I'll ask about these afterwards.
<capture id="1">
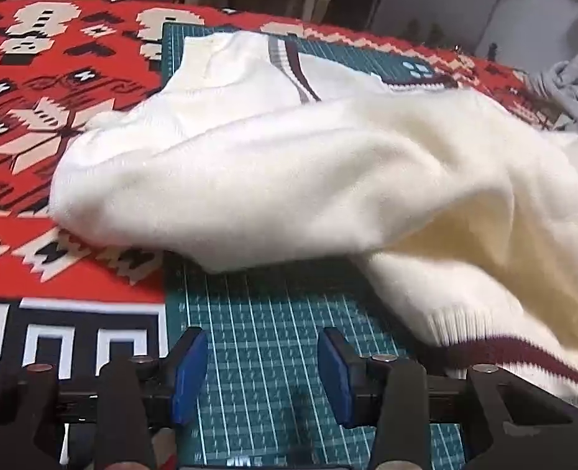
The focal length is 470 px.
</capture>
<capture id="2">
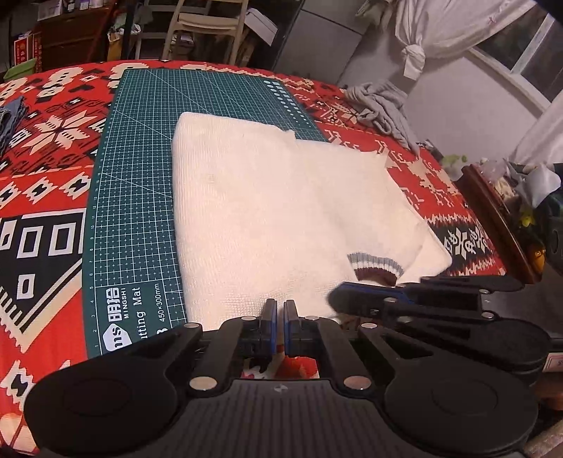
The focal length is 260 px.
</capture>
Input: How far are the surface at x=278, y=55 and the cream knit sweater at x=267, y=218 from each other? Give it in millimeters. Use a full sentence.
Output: A straight line from the surface at x=278, y=55 to the cream knit sweater at x=267, y=218 would be 1627 mm long.
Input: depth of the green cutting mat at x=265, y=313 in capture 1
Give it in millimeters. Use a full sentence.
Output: The green cutting mat at x=265, y=313 in capture 1 has a depth from the camera of 220 mm.
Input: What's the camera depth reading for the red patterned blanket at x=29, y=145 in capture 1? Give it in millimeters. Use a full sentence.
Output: From the look of it, the red patterned blanket at x=29, y=145 in capture 1 is 254 mm from the camera.
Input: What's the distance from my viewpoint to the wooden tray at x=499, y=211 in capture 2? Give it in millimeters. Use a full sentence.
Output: From the lens, the wooden tray at x=499, y=211 in capture 2 is about 637 mm away.
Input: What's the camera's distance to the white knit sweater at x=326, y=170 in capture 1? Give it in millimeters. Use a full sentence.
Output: The camera's distance to the white knit sweater at x=326, y=170 in capture 1 comes out to 197 mm.
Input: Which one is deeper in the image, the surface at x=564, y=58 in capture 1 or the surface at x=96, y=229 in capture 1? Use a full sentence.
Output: Between the surface at x=564, y=58 in capture 1 and the surface at x=96, y=229 in capture 1, the one that lies farther from the camera is the surface at x=564, y=58 in capture 1.
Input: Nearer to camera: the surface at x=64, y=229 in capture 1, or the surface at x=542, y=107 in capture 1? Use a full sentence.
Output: Between the surface at x=64, y=229 in capture 1 and the surface at x=542, y=107 in capture 1, the one closer to the camera is the surface at x=64, y=229 in capture 1.
